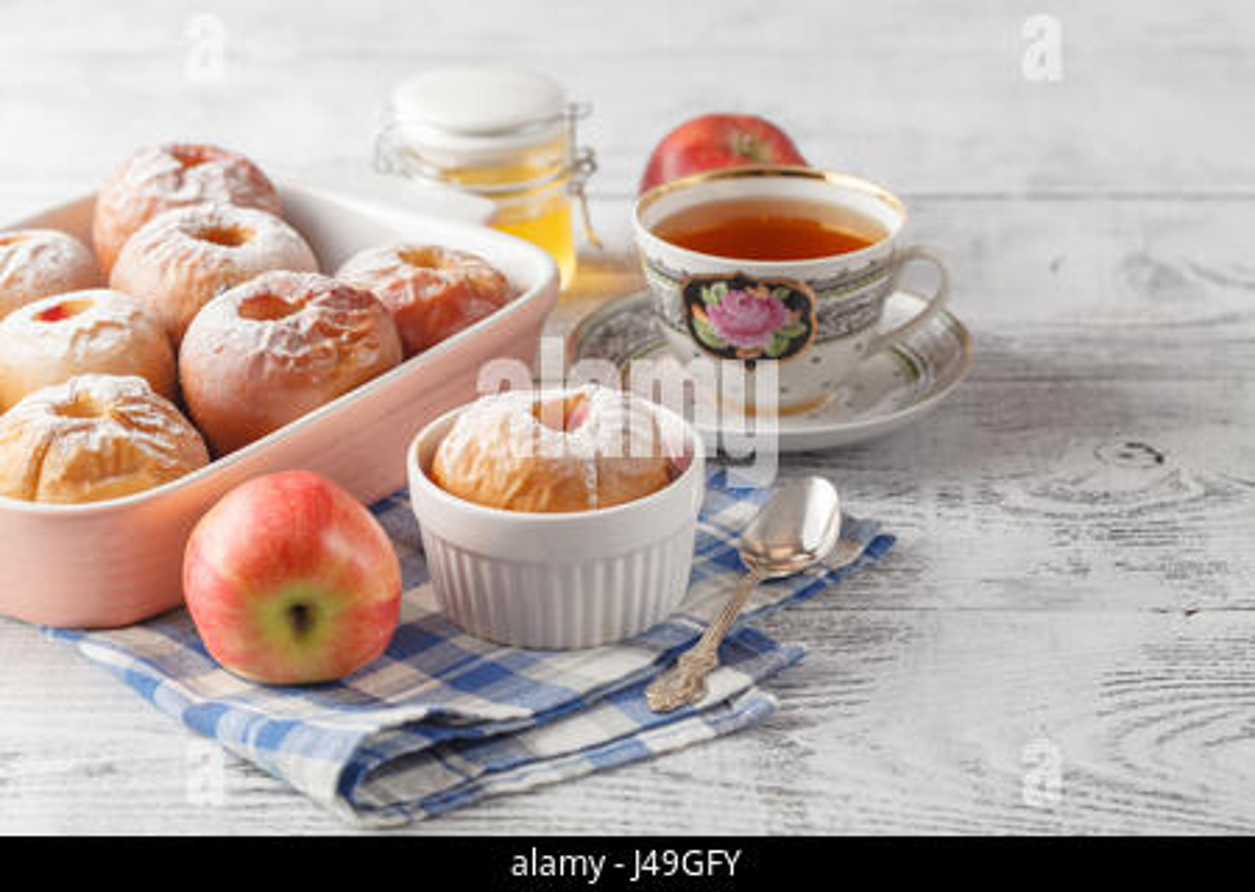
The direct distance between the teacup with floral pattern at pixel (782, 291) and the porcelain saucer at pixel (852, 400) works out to seven centimetres.
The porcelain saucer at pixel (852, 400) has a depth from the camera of ninety-five centimetres.
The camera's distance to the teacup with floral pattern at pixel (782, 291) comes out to ninety centimetres.
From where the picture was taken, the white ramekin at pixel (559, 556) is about seventy-seven centimetres away.
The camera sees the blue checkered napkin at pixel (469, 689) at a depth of seventy-seven centimetres.
